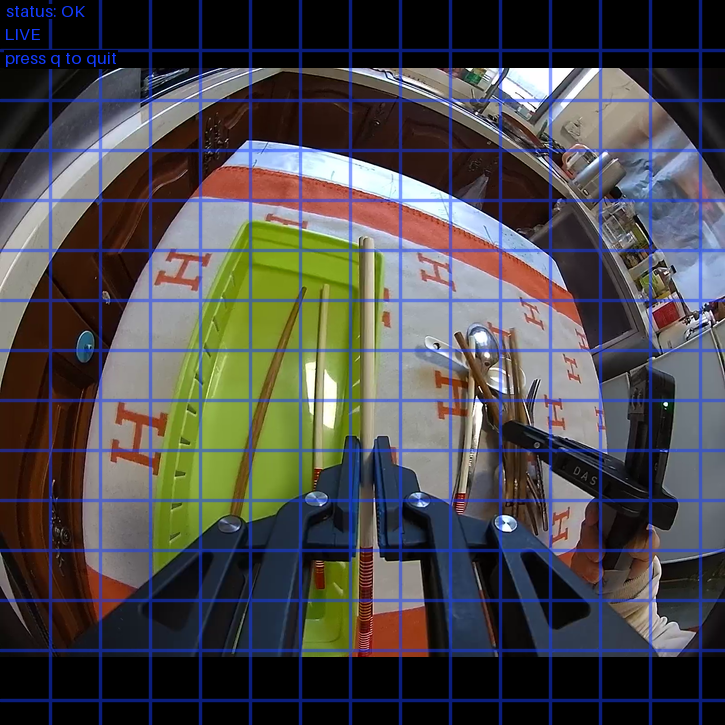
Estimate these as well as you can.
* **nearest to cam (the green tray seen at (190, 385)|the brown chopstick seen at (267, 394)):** The green tray
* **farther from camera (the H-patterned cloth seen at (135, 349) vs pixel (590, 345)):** Pixel (590, 345)
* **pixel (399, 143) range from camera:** 657 millimeters
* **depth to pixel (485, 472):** 233 millimeters
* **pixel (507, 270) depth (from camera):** 364 millimeters
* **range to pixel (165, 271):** 192 millimeters
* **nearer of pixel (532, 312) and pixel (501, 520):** Pixel (501, 520)
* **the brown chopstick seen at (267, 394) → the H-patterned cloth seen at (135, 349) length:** 118 millimeters
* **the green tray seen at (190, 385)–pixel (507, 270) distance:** 428 millimeters
